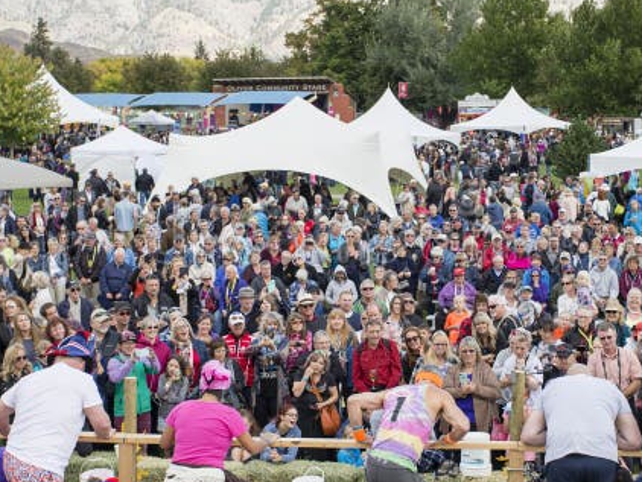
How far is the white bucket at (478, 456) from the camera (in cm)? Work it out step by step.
Opposite edges: (476, 431), (476, 477)
Physical size ≈ 37.1 cm
Size in the image = 477 - 431 = 46 px
Focal length ≈ 1020 px
Depth = focal length · physical size / size in the image = 1020 · 37.1 / 46 = 822.7 cm
